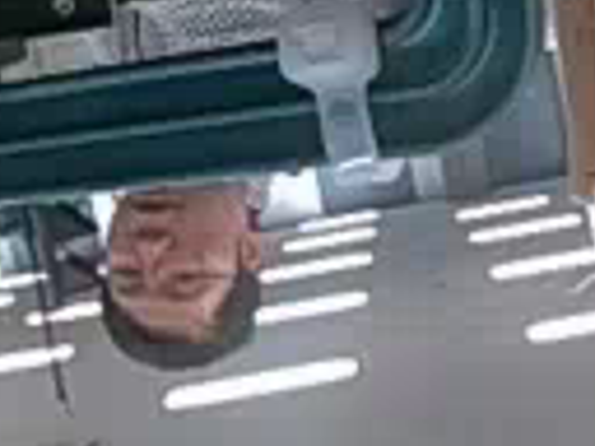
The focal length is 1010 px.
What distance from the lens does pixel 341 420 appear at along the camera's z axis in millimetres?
4334

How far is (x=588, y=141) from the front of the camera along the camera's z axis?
1.317 feet

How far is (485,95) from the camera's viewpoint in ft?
0.306

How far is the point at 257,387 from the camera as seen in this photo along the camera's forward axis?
4.657 metres

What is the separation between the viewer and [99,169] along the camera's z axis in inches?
4.34
